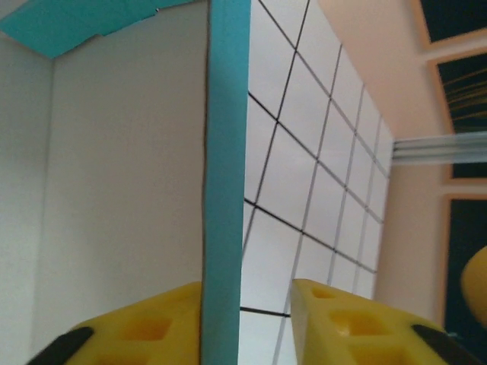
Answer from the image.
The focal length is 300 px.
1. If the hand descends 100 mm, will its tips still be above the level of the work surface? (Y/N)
Y.
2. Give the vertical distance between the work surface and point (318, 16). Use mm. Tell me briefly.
Its height is 0 mm.
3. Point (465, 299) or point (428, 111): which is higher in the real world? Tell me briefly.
It's point (465, 299).
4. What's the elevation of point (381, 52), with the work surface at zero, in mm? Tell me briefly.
Its height is 48 mm.
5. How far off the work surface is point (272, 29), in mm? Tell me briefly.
Its height is 0 mm.
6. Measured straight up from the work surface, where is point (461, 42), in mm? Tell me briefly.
It's 144 mm up.
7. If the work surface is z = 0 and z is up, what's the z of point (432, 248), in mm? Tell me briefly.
It's 84 mm up.
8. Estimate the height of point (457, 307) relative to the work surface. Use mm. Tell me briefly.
Its height is 128 mm.
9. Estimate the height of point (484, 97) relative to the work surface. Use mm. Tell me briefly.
It's 162 mm up.
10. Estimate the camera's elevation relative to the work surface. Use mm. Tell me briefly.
It's 197 mm up.
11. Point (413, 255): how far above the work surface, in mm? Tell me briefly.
It's 54 mm up.
